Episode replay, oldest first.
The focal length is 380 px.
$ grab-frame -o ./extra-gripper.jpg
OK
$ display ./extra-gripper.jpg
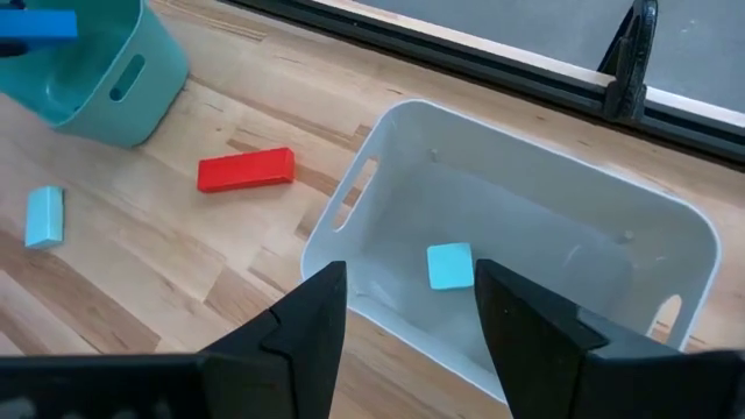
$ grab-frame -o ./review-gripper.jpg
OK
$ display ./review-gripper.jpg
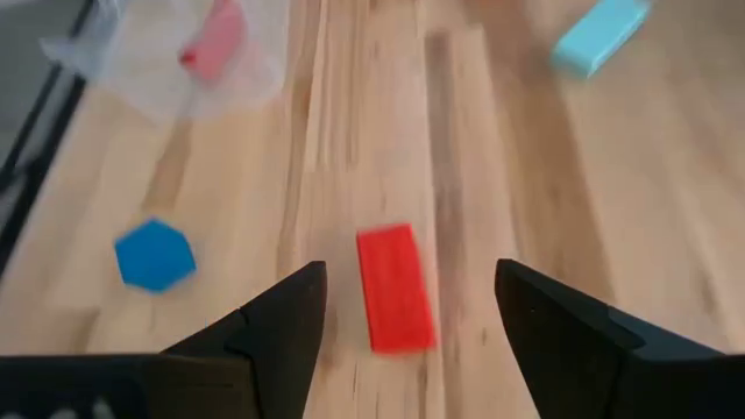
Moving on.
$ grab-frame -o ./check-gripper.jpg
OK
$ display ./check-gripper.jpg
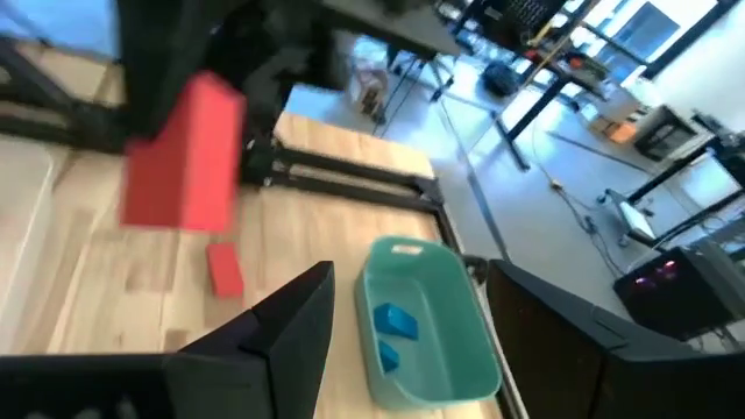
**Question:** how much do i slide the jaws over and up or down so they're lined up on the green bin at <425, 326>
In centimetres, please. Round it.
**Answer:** About 5 cm right and 28 cm down.

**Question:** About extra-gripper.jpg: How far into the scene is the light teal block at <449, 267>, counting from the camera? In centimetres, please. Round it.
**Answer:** That's 26 cm.

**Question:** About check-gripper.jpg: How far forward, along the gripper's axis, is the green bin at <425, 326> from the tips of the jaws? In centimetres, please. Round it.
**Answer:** 34 cm forward.

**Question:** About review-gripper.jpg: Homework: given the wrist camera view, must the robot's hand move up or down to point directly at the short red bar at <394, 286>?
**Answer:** Down.

